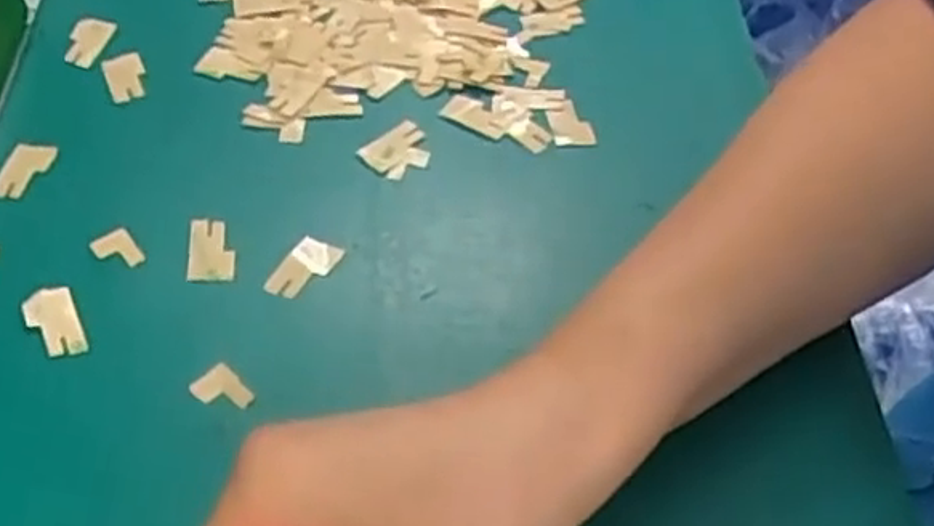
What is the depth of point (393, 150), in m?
0.398
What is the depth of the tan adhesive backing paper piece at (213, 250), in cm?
36.4
